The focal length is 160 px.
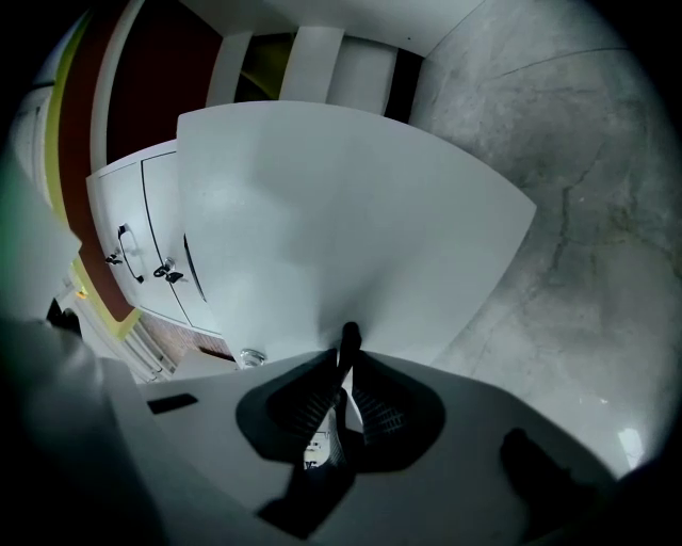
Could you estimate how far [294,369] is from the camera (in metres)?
0.07

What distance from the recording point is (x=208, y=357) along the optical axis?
3.936ft
